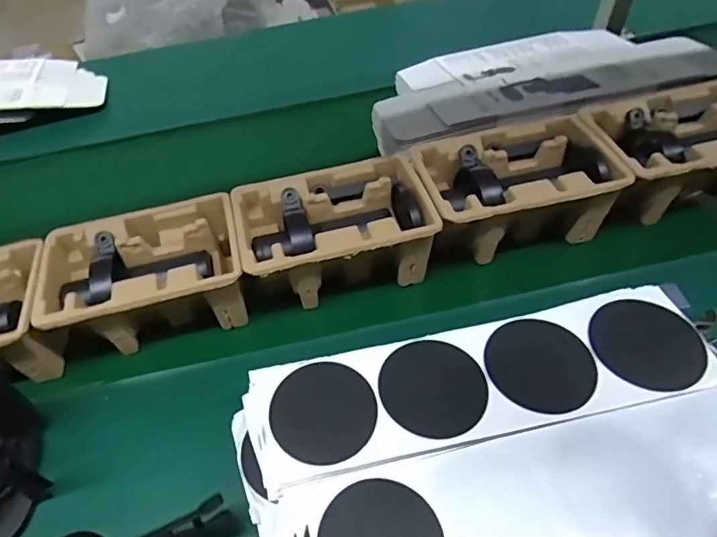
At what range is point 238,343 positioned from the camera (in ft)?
2.097

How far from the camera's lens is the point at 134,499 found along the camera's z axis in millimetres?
488

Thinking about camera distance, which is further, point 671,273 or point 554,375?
point 671,273

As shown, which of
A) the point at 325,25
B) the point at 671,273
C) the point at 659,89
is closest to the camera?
the point at 671,273

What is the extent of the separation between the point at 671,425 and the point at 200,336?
0.495 meters

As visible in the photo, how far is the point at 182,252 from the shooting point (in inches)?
23.67

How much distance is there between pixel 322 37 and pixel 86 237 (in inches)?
33.87

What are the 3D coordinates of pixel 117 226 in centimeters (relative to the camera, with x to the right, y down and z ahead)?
(-29.0, -5.0, 59.2)

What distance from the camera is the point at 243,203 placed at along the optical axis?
61.4cm

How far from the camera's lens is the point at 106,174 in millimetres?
1015

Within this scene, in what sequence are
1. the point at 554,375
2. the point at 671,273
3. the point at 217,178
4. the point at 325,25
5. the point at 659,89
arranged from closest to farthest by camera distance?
the point at 554,375 < the point at 671,273 < the point at 659,89 < the point at 217,178 < the point at 325,25

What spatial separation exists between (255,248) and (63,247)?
0.233 m

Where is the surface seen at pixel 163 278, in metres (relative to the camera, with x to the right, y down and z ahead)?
(-0.214, 0.011, 0.543)

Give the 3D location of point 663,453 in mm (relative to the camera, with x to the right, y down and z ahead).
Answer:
(237, 145, 422)

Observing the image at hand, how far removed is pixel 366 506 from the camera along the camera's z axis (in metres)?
0.409

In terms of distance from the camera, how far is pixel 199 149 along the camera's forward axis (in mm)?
1038

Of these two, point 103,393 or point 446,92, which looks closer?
point 103,393

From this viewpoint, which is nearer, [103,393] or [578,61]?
[103,393]

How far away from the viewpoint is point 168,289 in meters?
0.529

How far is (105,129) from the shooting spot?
970mm

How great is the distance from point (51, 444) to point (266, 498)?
25.8 centimetres

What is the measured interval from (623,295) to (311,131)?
2.252 feet

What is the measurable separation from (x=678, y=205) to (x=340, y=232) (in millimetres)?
440
